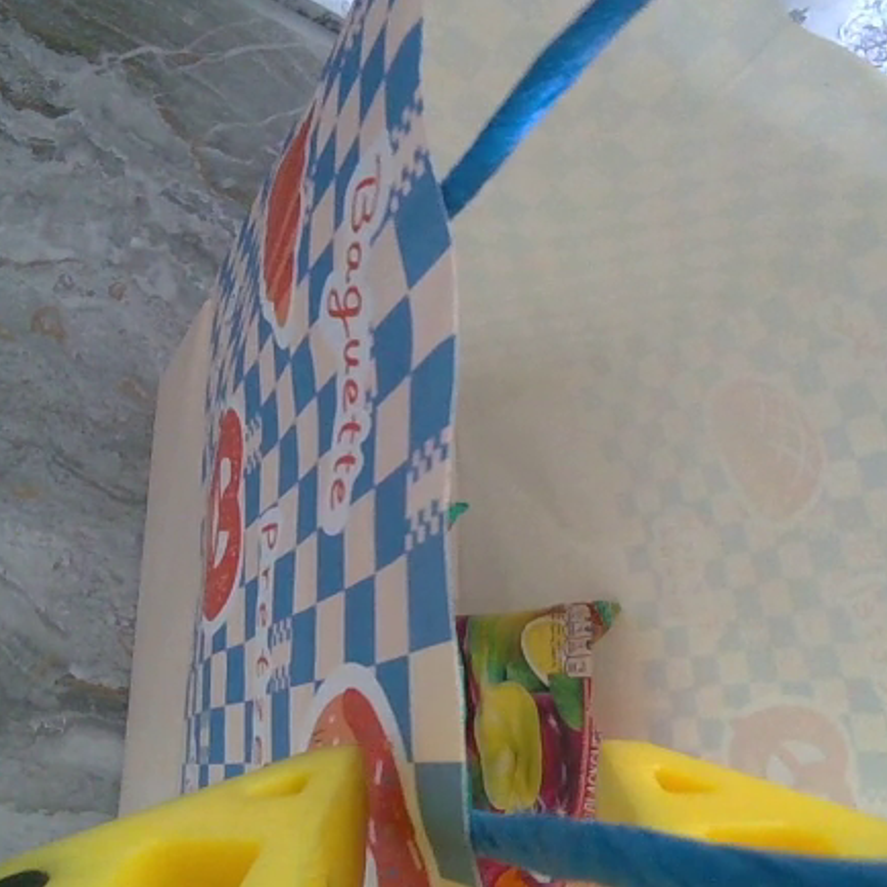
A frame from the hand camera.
To protect a centred gripper from the paper bag seen at column 779, row 391, on which side should a bumper pad go, left or right?
right

If the camera had to dodge the paper bag seen at column 779, row 391, which way should it dodge, right or left?
left

